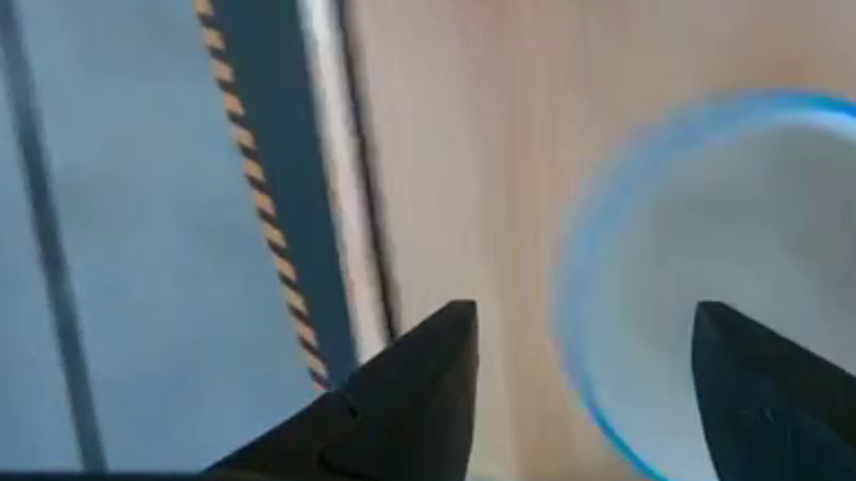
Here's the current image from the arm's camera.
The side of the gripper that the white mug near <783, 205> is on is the right.
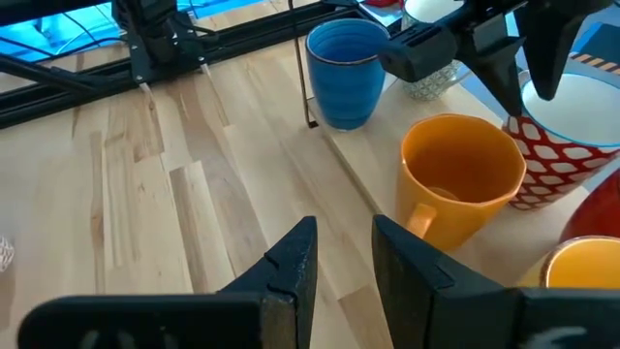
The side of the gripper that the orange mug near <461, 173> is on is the right.
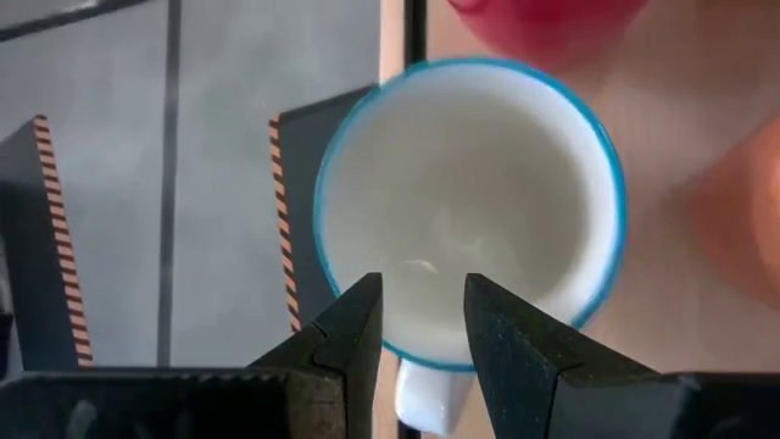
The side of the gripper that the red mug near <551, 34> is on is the right.
